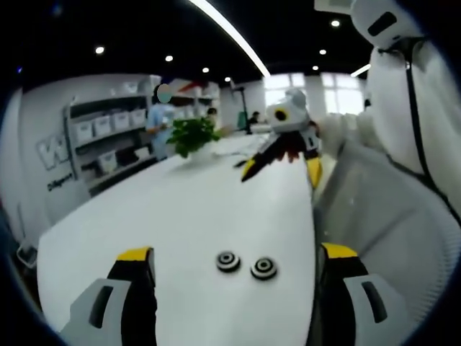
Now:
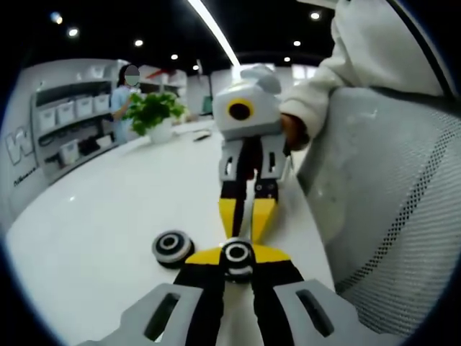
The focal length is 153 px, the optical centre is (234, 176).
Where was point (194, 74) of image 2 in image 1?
[226, 86]
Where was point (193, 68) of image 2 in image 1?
[225, 79]
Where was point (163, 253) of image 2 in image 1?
[222, 264]
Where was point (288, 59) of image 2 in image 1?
[316, 68]
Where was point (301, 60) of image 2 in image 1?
[329, 68]
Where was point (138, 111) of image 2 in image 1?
[180, 136]
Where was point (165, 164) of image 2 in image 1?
[212, 192]
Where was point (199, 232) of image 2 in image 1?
[243, 251]
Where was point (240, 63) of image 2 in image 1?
[271, 74]
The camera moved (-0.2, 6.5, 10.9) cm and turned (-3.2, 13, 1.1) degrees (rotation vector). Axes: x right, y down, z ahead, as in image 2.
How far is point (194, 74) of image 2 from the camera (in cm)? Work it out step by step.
Match in image 1: (226, 86)
Lens distortion: too large to triangulate
Depth by eye: about 410.2 cm
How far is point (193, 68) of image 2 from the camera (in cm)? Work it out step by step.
Match in image 1: (225, 79)
Lens distortion: too large to triangulate
Depth by eye: about 402.3 cm
